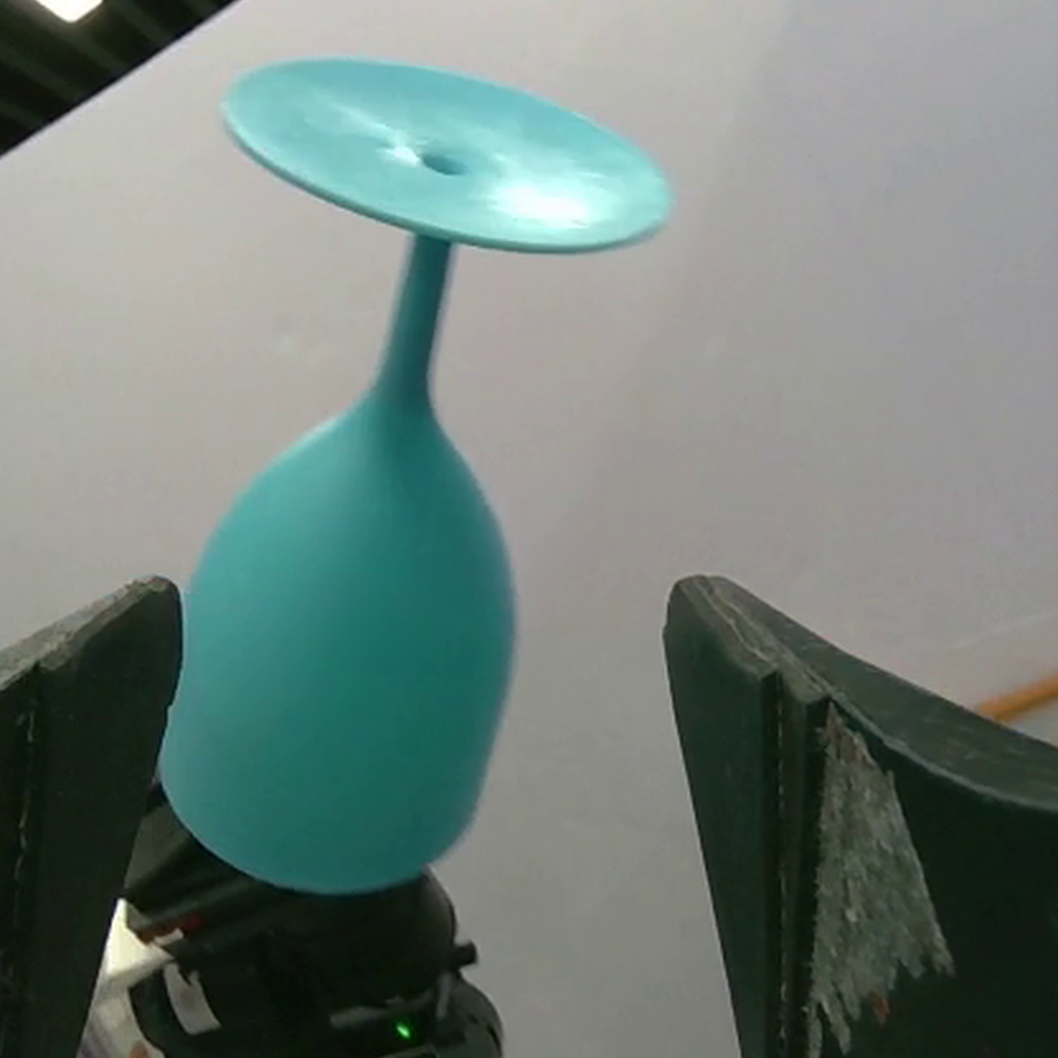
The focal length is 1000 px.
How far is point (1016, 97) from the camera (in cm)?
60.7
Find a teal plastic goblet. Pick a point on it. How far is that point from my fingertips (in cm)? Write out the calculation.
Where the fingertips would meet: at (424, 594), depth: about 14.9 cm
Teal plastic goblet: at (351, 605), depth: about 19.2 cm
Forward = object depth - fingertip depth = 19.2 - 14.9 = 4.3 cm
Right of the fingertips: about -1.6 cm
Down from the fingertips: about 0.7 cm
Distance = sqrt(forward^2 + right^2 + down^2) = sqrt(4.3^2 + (-1.6)^2 + 0.7^2) = 4.6 cm
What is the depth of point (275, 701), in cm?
20.0
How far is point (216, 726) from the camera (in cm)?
21.1
